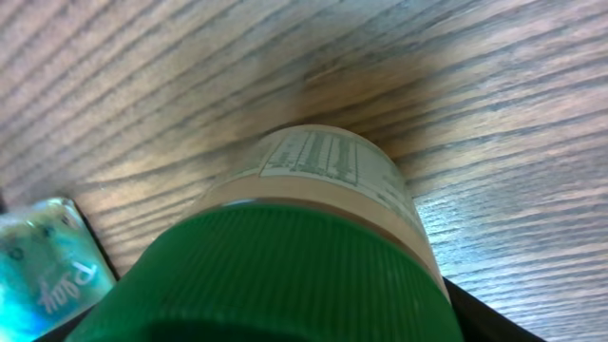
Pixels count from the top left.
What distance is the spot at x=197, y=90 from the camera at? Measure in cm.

11.0 cm.

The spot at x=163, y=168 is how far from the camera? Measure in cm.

12.4 cm.

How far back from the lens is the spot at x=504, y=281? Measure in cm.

12.0 cm.

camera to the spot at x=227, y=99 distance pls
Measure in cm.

11.0 cm.

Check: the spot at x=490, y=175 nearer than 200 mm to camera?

Yep.

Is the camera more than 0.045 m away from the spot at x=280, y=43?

Yep.

